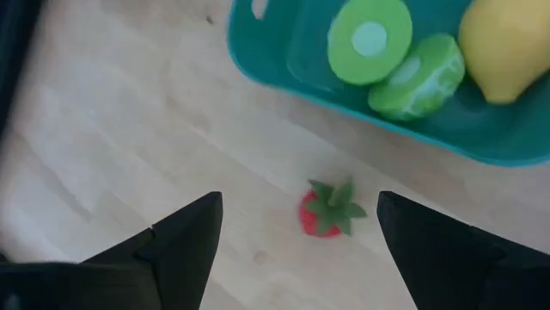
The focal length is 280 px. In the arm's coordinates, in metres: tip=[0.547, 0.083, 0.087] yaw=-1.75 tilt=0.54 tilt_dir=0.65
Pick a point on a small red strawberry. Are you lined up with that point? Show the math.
Small red strawberry: pixel (327, 210)
Going straight down, the gripper lands at: (335, 191)
Gap right in the picture: about -0.003 m
Gap up in the picture: about -0.010 m
Picture right, in the arm's axes = (cos(yaw), sin(yaw)) = (cos(-1.75), sin(-1.75)) = (-0.178, -0.984)
Picture up, in the arm's axes = (-sin(yaw), cos(yaw)) = (0.984, -0.178)
Move = gap right * picture right + gap up * picture up = -0.003 * (-0.178, -0.984) + (-0.010) * (0.984, -0.178) = (-0.009, 0.005) m
Goal = tip + move = (0.547, 0.083) + (-0.009, 0.005) = (0.538, 0.088) m
Length of the move = sqrt((-0.009)^2 + 0.005^2) = 0.010 m
Lined up (within 0.02 m)? 0.010 < 0.02, so yes
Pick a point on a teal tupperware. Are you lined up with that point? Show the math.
Teal tupperware: pixel (495, 133)
Going straight down, the gripper lands at: (335, 191)
Gap right in the picture: about 0.082 m
Gap up in the picture: about 0.032 m
Picture right, in the arm's axes = (cos(yaw), sin(yaw)) = (cos(-1.75), sin(-1.75)) = (-0.178, -0.984)
Picture up, in the arm's axes = (-sin(yaw), cos(yaw)) = (0.984, -0.178)
Move = gap right * picture right + gap up * picture up = 0.082 * (-0.178, -0.984) + 0.032 * (0.984, -0.178) = (0.017, -0.086) m
Goal = tip + move = (0.547, 0.083) + (0.017, -0.086) = (0.564, -0.003) m
Length of the move = sqrt(0.017^2 + (-0.086)^2) = 0.088 m
Lined up (within 0.02 m)? 0.088 >= 0.02, so no
